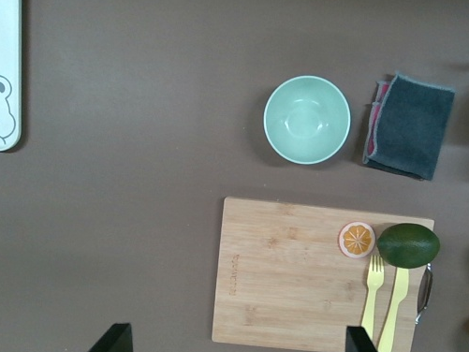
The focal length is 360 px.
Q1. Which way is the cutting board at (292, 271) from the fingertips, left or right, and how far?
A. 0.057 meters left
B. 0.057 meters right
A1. B

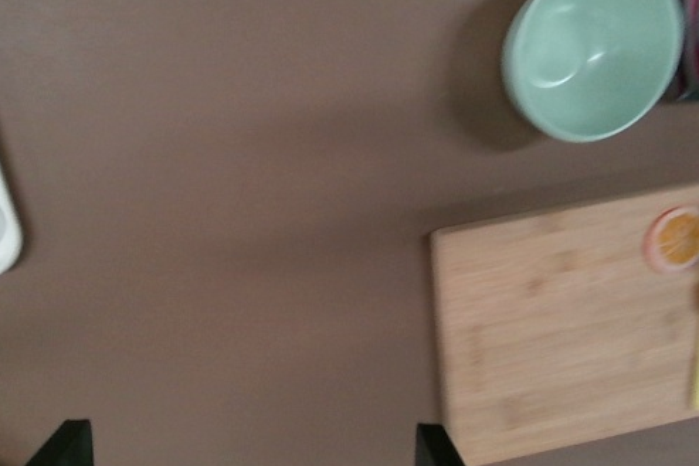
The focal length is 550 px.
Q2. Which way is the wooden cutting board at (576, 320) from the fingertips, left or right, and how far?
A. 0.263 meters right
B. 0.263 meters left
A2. A

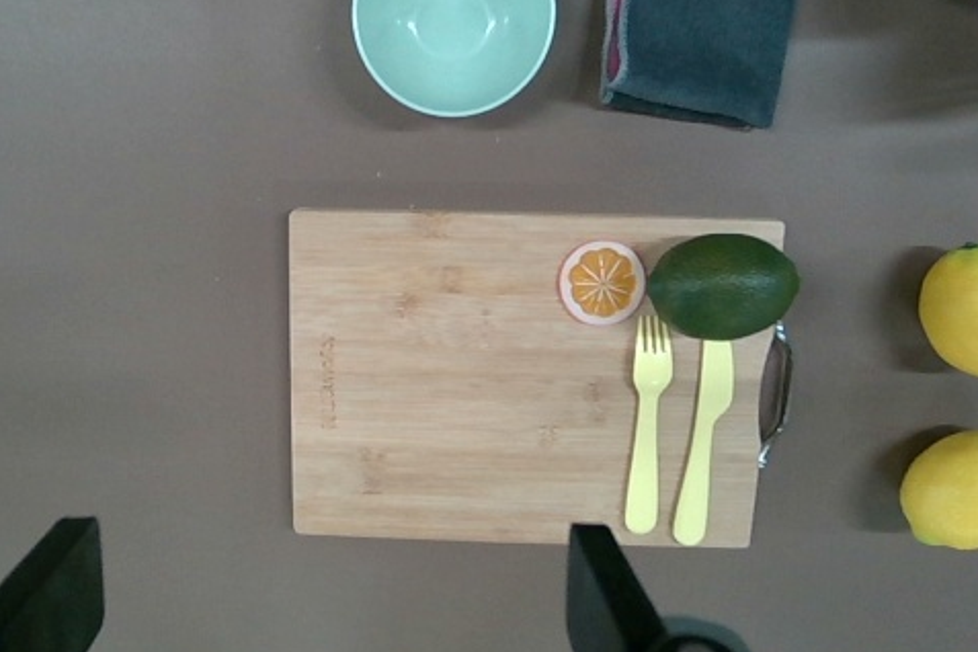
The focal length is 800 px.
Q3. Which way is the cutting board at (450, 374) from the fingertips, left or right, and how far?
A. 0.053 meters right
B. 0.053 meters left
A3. A

